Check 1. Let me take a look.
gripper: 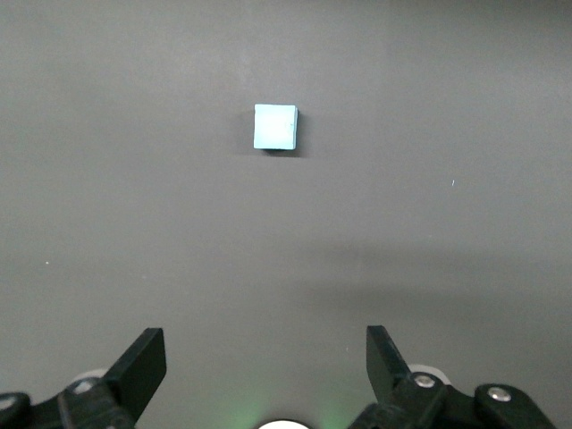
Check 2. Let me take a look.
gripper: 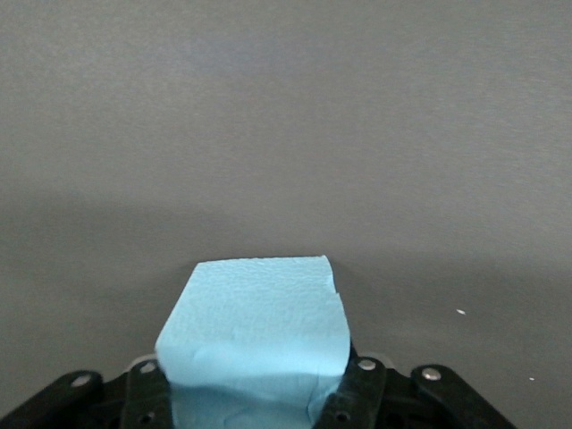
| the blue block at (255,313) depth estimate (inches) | 5.0 |
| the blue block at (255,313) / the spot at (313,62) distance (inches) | 4.3 |
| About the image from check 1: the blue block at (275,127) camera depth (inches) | 19.2 |
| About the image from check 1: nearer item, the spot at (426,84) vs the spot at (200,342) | spot at (426,84) |
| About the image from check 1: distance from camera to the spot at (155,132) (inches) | 22.4 |
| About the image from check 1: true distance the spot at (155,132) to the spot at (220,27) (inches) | 7.7 |
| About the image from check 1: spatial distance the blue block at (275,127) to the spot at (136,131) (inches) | 9.8 |
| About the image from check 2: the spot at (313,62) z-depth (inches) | 6.0 |
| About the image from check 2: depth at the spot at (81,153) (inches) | 6.3 |
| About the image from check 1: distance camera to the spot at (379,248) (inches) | 22.8 |
